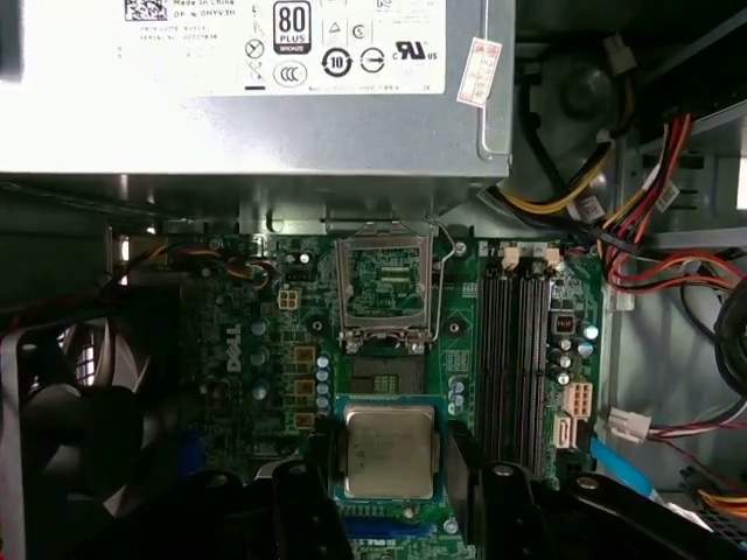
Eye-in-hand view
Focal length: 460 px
### Could you estimate the x, y, z coordinates of the cpu relative to the camera? I'd like them in cm, and the axes are x right, y down, z forward.
(0.6, 5.4, 15.9)

### In the camera's frame, with x right, y down, z forward, what is the (x, y, z) position of the socket in cm?
(0.7, -0.1, 25.2)

### What would the coordinates of the power supply be in the camera's reference frame (x right, y down, z forward), in cm?
(-4.6, -3.5, 10.8)

